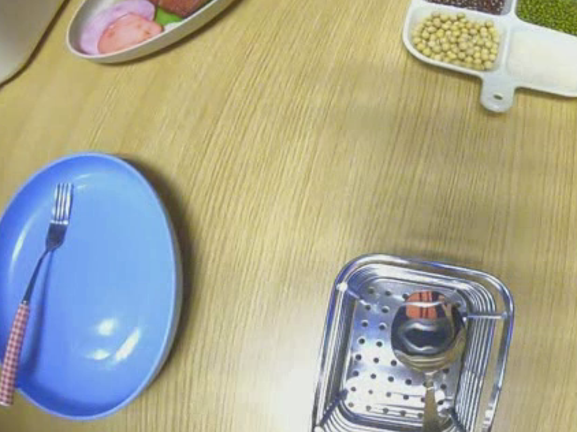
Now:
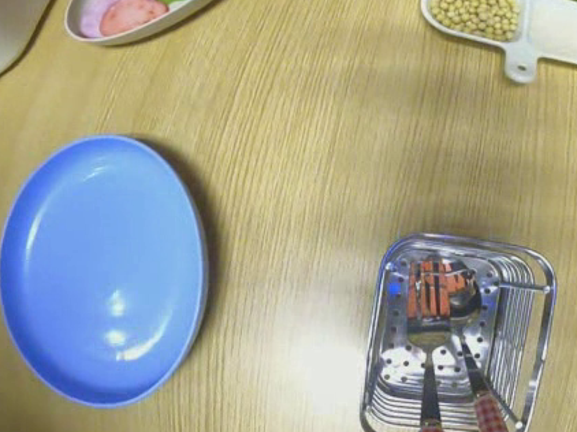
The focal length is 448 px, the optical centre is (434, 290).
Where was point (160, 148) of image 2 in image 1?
[143, 168]
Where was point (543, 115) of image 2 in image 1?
[519, 146]
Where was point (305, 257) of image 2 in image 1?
[275, 282]
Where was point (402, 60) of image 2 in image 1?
[381, 89]
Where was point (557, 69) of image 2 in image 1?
[534, 99]
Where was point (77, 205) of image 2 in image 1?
[62, 219]
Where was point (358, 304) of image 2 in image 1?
[325, 329]
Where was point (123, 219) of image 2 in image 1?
[105, 235]
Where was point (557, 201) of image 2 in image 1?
[530, 231]
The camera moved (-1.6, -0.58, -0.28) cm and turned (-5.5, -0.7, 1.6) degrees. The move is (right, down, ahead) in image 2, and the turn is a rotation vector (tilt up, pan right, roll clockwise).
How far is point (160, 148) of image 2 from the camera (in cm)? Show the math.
In image 1: (143, 168)
Lens distortion: too large to triangulate
Depth by eye: about 26.2 cm
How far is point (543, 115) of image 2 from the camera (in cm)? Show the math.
In image 1: (519, 146)
Lens distortion: too large to triangulate
Depth by eye: about 27.7 cm
